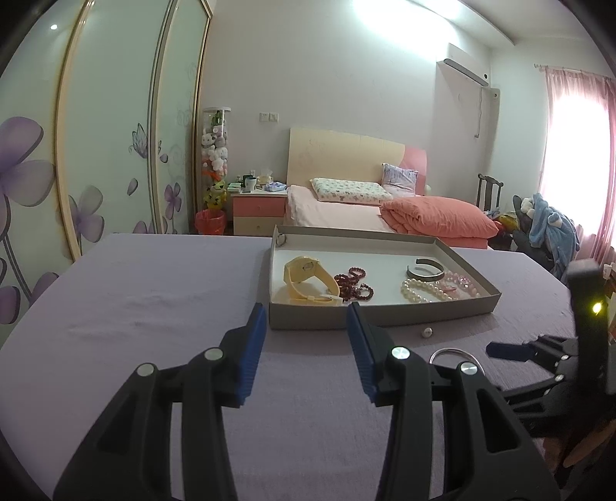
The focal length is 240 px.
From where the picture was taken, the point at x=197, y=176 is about 1.95 m away.
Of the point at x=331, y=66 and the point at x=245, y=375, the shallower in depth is the point at x=245, y=375.
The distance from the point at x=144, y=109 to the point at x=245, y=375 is 1.48 m.
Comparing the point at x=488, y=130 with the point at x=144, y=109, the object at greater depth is the point at x=488, y=130.
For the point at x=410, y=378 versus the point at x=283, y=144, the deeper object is the point at x=283, y=144.
